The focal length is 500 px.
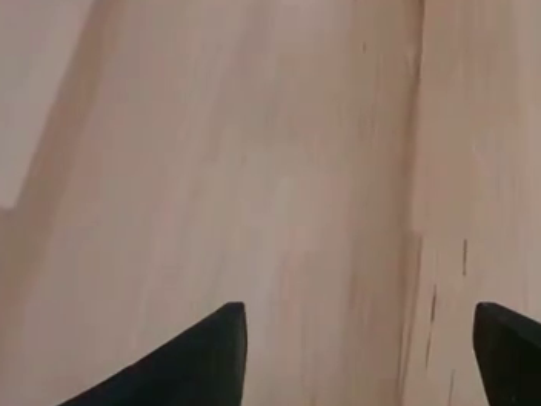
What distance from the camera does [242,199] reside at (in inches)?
7.21

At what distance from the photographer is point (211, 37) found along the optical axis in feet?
0.699

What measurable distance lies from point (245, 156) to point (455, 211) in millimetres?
81

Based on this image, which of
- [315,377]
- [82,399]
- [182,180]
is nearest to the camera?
[82,399]

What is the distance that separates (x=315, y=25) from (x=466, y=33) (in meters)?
0.065

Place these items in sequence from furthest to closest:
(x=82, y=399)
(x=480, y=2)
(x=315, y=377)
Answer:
(x=480, y=2), (x=315, y=377), (x=82, y=399)

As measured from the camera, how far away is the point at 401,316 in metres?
0.164

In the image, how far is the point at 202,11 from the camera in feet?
0.718

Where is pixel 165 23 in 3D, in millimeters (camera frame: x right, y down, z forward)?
(-43, -73, 216)

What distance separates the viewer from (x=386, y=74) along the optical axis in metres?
0.205

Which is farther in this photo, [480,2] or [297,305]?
[480,2]

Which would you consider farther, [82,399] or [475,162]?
[475,162]

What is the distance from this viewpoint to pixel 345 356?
6.28 inches

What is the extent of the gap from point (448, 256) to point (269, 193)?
0.068 meters

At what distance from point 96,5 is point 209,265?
12.4 centimetres

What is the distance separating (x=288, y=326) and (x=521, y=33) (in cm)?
16.3

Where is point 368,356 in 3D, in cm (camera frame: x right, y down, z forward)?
(3.2, 5.0, 15.9)

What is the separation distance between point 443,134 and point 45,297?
0.155 metres

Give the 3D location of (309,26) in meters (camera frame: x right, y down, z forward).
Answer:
(0.017, -0.074, 0.215)

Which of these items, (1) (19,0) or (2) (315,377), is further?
(1) (19,0)

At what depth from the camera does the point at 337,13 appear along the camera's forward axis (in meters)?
0.218

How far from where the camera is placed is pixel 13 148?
19.3 centimetres

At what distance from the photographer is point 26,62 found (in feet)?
0.686
